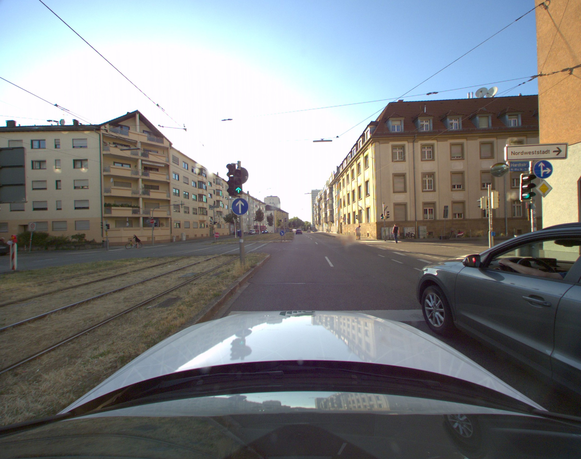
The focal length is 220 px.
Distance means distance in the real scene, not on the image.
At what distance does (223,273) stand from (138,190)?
1265 inches

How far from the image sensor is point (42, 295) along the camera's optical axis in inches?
206

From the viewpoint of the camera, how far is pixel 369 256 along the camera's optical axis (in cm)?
1126

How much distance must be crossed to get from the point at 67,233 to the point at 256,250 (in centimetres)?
3188

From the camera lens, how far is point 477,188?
80.7 ft

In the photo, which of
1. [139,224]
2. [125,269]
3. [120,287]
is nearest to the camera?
[120,287]

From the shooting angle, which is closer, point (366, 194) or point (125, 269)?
point (125, 269)

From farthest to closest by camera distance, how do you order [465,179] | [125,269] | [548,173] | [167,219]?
[167,219]
[465,179]
[125,269]
[548,173]

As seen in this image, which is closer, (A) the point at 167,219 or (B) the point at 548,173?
(B) the point at 548,173

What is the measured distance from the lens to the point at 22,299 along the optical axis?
4817mm

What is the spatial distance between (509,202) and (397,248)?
20185mm

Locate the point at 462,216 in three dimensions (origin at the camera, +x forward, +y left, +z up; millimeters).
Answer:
(25146, -19422, 1332)

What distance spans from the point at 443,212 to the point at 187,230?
40.6 meters

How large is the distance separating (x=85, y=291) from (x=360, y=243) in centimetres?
1821

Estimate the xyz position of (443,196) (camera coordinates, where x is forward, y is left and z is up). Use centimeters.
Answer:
(2472, -1696, 358)

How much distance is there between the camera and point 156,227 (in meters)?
32.6

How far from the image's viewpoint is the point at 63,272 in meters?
8.13

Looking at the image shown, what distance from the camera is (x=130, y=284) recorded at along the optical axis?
618 centimetres

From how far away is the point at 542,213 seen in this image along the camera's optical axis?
844 centimetres

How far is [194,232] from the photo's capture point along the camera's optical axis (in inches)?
1709

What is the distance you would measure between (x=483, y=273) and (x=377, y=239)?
23.8m

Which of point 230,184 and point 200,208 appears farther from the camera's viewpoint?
point 200,208

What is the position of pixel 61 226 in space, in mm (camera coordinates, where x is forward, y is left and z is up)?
(29658, 31757, 303)
